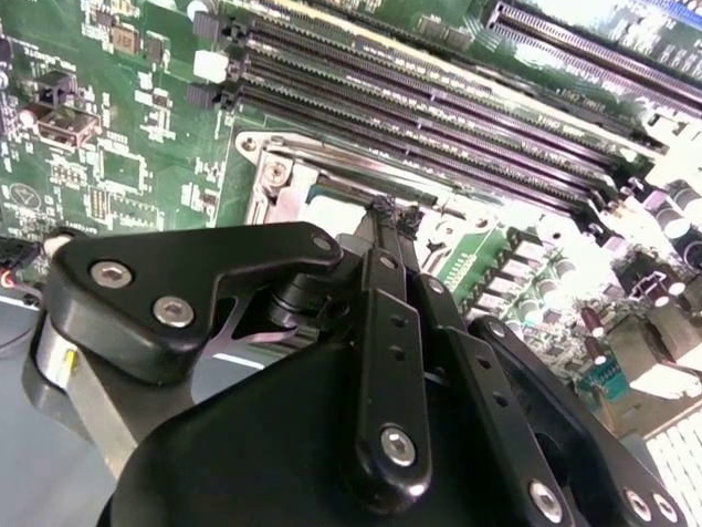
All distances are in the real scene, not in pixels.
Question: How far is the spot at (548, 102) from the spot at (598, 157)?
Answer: 2.7 centimetres.

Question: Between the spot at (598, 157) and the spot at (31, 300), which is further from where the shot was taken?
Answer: The spot at (31, 300).

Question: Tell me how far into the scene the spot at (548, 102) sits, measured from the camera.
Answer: 14.1 centimetres.

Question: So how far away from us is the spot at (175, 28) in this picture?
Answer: 13.5 centimetres.

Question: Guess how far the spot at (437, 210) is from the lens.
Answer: 16.9 centimetres.

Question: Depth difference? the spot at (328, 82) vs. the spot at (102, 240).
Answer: 6.5 centimetres.

